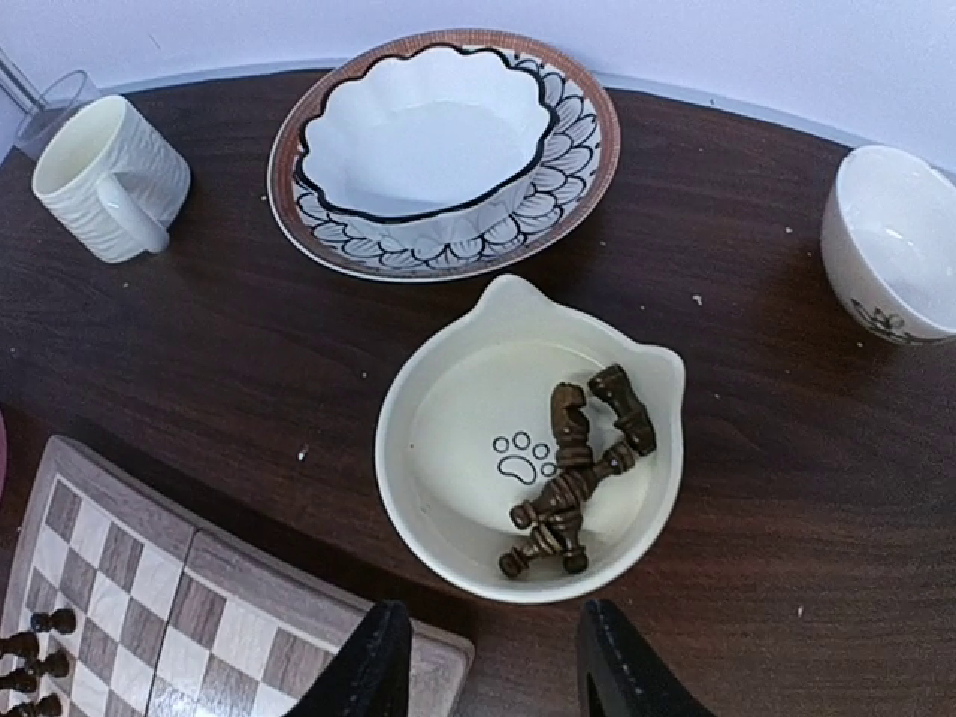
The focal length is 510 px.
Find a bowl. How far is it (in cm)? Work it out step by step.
Pixel: (463, 436)
Edges: (391, 386), (666, 517)
Apparent size = √((666 − 391)² + (517 − 386)²) = 305 px
Real size ≈ 12.6 cm
Depth = focal length × real size / apparent size = 510 × 12.6 / 305 = 21.1 cm
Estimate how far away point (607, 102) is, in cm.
26.5
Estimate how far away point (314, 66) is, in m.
0.366
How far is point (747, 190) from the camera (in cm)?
28.1
